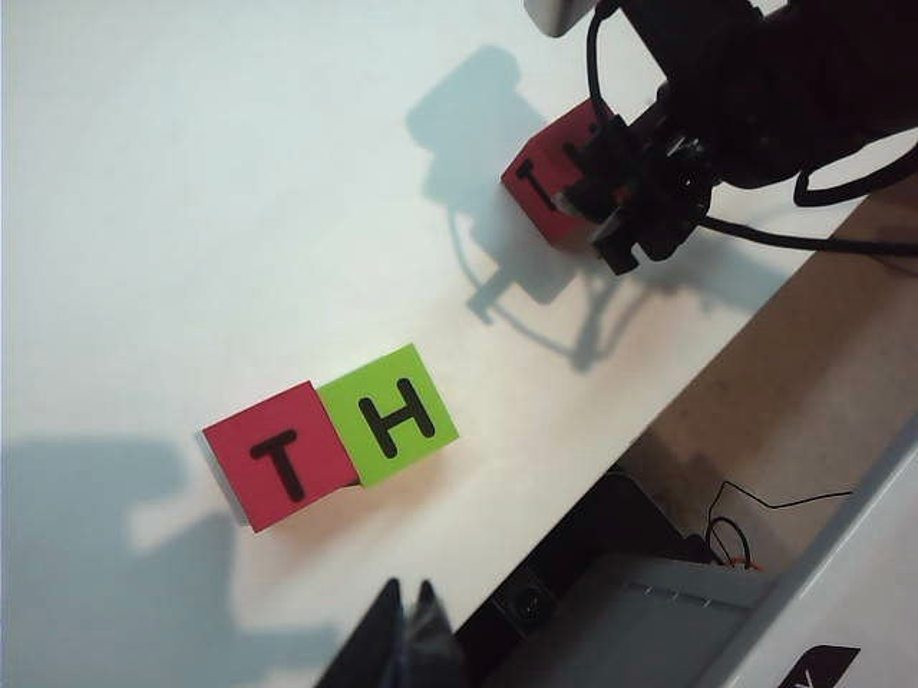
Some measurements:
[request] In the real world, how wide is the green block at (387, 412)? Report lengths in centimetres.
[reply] 4.9
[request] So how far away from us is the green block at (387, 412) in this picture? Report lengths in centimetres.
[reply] 30.4
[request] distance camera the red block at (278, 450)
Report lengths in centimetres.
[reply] 29.1
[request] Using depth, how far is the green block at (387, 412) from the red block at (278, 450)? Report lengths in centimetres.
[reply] 5.1
